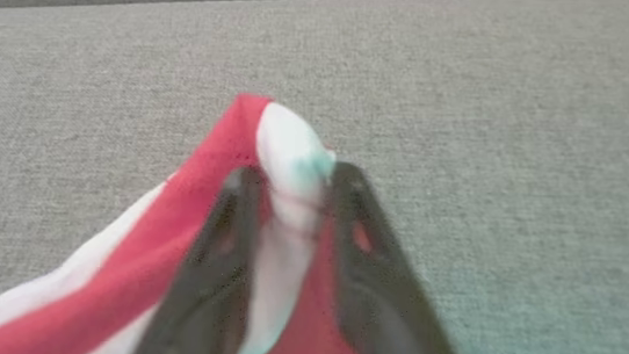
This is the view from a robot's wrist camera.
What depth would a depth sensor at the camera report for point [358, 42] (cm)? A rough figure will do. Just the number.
18
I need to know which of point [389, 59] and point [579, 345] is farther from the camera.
point [389, 59]
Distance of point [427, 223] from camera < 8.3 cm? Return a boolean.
false
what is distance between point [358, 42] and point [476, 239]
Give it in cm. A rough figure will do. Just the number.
8
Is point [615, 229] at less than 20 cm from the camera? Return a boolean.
true
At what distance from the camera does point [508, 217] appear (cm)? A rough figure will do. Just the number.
14
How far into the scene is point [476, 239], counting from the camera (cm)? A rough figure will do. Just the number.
14
